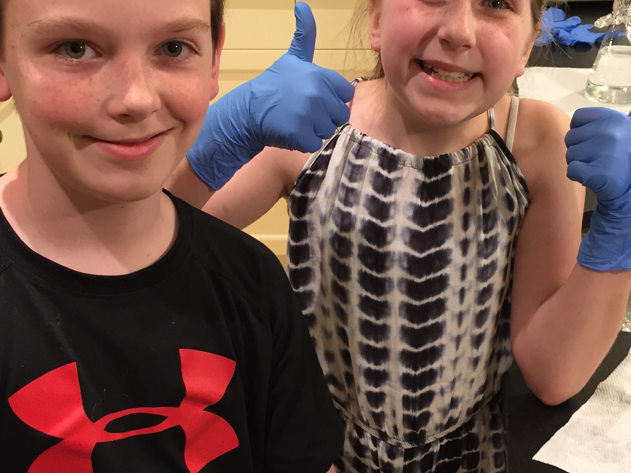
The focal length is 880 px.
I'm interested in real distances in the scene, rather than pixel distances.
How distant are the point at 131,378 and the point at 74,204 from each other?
0.16 meters

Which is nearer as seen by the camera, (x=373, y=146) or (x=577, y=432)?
(x=577, y=432)

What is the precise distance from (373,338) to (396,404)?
10cm

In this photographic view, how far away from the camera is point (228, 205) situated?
1204 mm

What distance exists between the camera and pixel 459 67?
1.02m

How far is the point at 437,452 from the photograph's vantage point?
116 centimetres

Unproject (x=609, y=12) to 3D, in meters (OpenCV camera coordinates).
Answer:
(0.83, -0.63, 2.49)

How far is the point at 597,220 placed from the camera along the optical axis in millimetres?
1004

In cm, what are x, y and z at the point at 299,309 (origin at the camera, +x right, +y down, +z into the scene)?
(-2, 8, 97)

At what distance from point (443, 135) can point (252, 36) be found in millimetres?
1792

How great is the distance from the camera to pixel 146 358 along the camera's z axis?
78 cm

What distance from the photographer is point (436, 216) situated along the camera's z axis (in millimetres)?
1102

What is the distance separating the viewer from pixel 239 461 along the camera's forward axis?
840mm

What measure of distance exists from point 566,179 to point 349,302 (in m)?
0.32

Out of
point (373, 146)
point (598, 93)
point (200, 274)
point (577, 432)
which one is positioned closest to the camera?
point (200, 274)

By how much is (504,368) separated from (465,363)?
0.06 meters

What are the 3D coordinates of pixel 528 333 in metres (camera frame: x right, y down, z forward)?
(0.27, 0.12, 1.07)

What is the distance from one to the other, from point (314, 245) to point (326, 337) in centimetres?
13

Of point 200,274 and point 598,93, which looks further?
point 598,93

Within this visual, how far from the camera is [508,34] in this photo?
3.37 ft

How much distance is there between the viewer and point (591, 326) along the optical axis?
3.35 ft

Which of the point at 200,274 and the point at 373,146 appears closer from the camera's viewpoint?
the point at 200,274

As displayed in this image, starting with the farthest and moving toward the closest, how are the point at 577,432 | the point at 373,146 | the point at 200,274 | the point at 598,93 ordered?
the point at 598,93 → the point at 373,146 → the point at 577,432 → the point at 200,274
